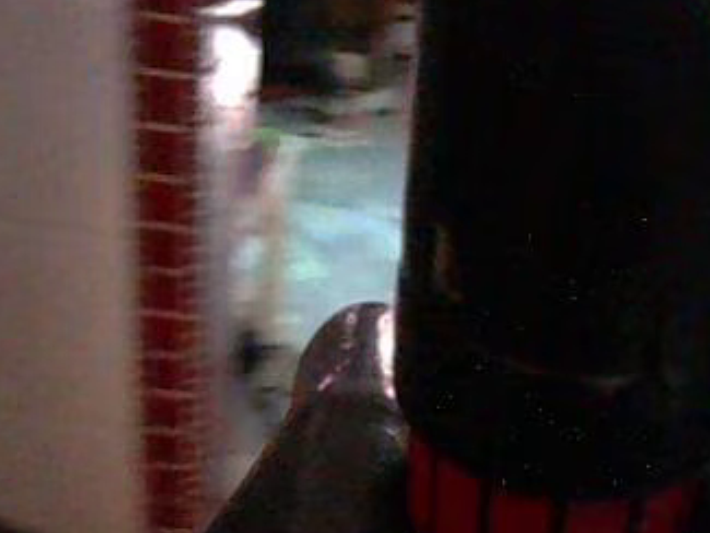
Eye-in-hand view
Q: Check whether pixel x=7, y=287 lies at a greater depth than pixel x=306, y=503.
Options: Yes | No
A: Yes
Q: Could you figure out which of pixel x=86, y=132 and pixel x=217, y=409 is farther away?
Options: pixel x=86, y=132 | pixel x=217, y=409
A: pixel x=217, y=409
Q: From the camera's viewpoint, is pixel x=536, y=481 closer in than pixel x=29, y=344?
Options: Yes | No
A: Yes
